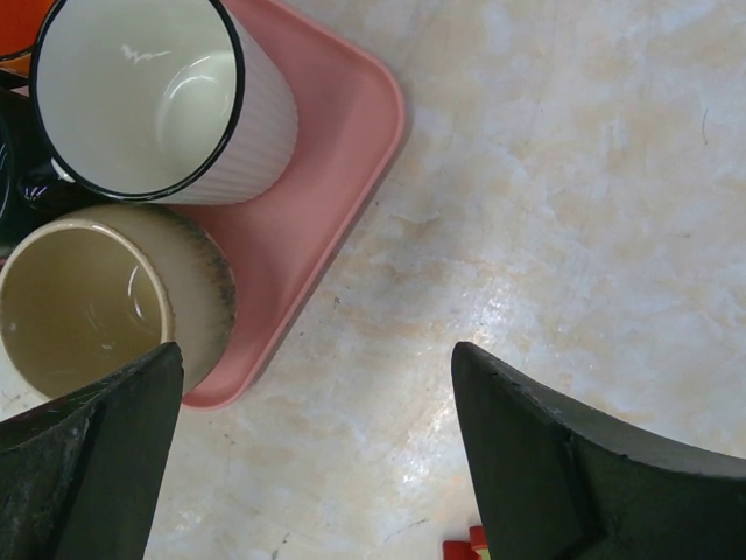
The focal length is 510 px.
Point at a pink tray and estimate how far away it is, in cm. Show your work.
Location: (280, 233)
Edges: (236, 398), (323, 29)
Apparent span = √((323 − 236)² + (398 − 29)²) = 379 px
Real span ≈ 21.0 cm
Depth = focal length × real span / apparent span = 510 × 21.0 / 379 = 28.3 cm
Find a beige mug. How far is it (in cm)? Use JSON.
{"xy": [112, 285], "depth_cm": 25.8}
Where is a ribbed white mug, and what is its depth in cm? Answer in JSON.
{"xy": [163, 98], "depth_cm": 28.5}
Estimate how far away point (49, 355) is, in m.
0.23
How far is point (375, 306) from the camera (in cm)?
28.3
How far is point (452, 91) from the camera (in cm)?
26.3
